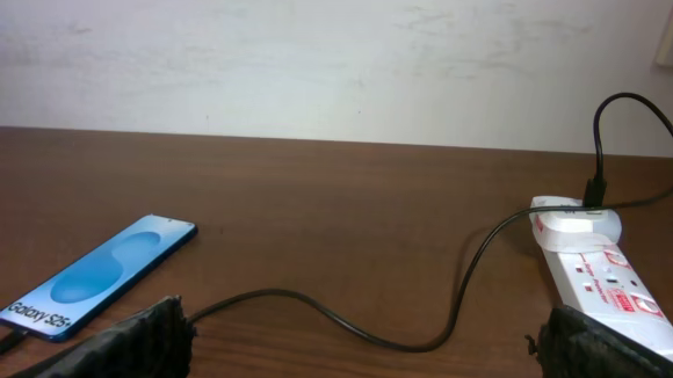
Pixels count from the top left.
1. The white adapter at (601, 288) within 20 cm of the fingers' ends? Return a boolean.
false
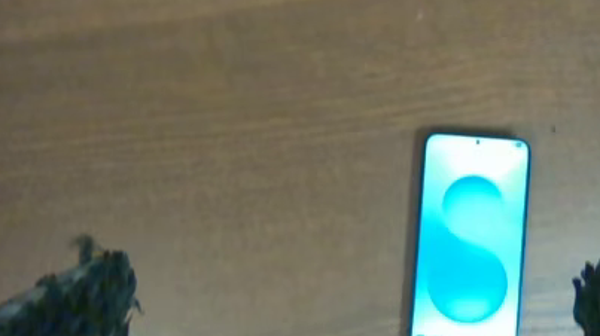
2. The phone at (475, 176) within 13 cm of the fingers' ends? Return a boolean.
false
